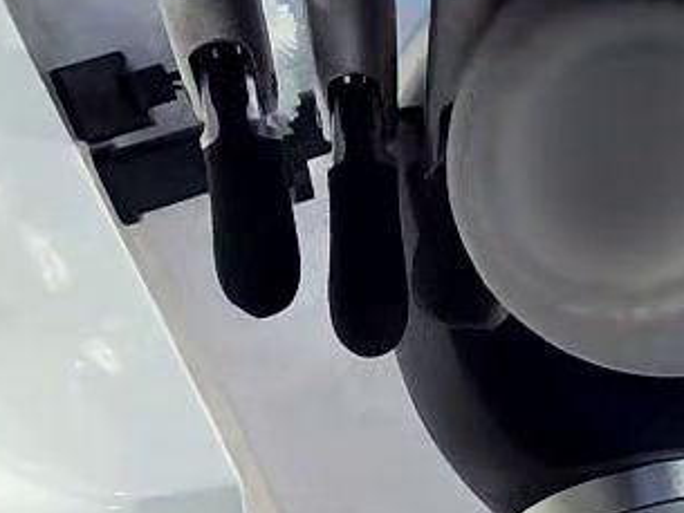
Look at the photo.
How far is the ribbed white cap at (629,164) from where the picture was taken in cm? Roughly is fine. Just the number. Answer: 10
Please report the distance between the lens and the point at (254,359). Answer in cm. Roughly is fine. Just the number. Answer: 57
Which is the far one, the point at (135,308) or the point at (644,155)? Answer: point at (135,308)
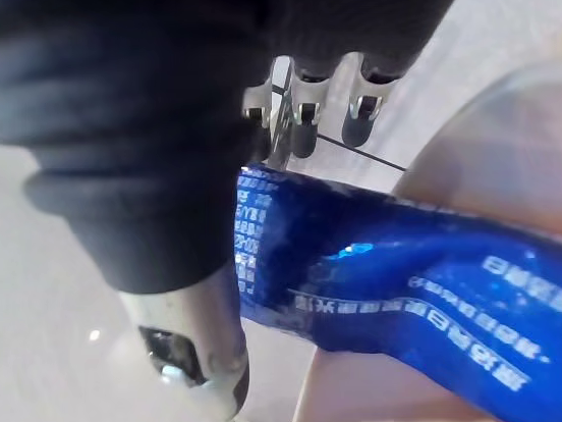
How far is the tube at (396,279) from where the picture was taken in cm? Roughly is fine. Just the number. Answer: 8
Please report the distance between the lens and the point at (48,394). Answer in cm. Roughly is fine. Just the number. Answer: 58
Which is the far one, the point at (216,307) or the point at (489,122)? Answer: point at (489,122)
